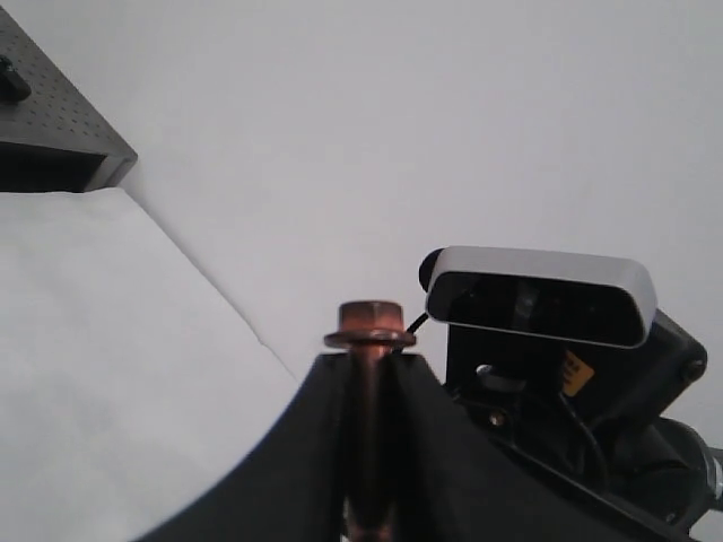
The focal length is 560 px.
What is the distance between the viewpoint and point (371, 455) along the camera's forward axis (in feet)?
0.344

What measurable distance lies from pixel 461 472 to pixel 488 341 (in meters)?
0.141

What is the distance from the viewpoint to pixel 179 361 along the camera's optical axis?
2.205ft

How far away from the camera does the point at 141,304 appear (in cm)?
70.2

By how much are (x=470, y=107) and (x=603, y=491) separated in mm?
649

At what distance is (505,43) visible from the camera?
28.51 inches

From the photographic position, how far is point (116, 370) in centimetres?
58.4

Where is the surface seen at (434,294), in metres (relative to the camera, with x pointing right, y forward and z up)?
(0.026, 0.201, -0.017)

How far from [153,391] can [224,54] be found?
493mm

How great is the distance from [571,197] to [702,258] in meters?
0.172

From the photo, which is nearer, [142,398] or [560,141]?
[142,398]

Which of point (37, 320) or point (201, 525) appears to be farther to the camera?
point (37, 320)

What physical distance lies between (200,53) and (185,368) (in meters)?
0.465

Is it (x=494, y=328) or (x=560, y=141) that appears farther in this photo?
(x=560, y=141)

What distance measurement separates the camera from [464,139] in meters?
0.752

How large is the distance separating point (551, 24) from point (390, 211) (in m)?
0.315

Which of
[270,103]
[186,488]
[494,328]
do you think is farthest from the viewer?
[270,103]

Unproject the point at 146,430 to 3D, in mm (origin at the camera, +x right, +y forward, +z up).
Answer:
(-213, 554, -181)

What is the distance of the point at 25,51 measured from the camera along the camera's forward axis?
0.859m

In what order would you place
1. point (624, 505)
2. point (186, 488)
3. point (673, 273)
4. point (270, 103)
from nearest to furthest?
point (624, 505) → point (186, 488) → point (673, 273) → point (270, 103)

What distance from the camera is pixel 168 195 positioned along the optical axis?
2.884 feet

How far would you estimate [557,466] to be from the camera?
6.59 inches

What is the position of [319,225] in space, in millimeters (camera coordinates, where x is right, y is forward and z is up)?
(-64, 818, 32)
